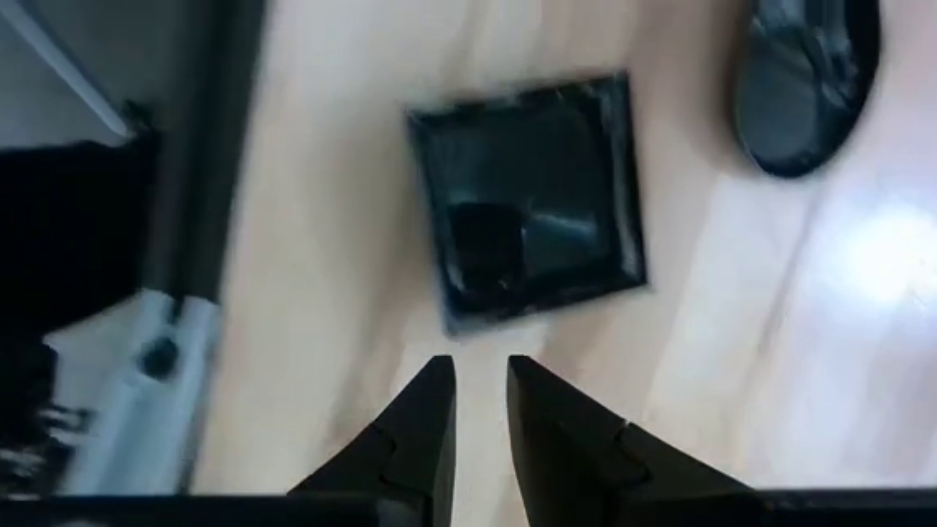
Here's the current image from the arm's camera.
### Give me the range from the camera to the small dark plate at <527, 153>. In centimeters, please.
14.4 cm.

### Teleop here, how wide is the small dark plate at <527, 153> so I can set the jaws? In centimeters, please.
5.8 cm.

